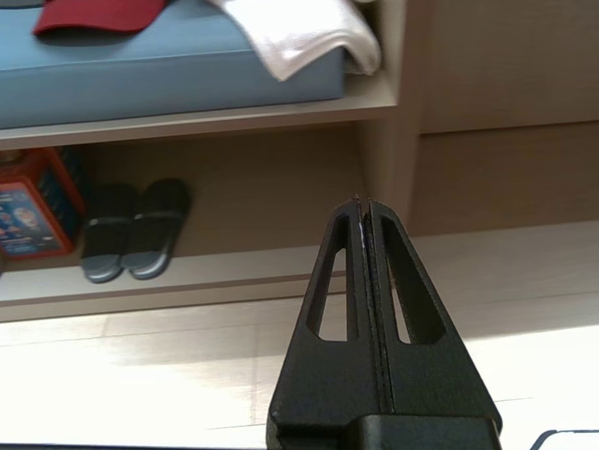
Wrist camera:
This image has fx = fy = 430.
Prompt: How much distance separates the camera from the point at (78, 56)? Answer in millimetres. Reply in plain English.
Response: The point at (78, 56) is at a depth of 575 millimetres.

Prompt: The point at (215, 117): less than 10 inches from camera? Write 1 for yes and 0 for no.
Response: 0

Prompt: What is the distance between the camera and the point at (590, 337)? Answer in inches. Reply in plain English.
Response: Measured from the camera, the point at (590, 337) is 30.2 inches away.

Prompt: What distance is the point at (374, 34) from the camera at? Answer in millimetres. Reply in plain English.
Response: The camera sees the point at (374, 34) at a depth of 675 millimetres.

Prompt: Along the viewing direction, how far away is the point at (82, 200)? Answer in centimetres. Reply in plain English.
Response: The z-distance from the camera to the point at (82, 200) is 97.6 centimetres.

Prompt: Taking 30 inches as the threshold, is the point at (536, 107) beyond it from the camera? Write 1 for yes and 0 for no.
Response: 1

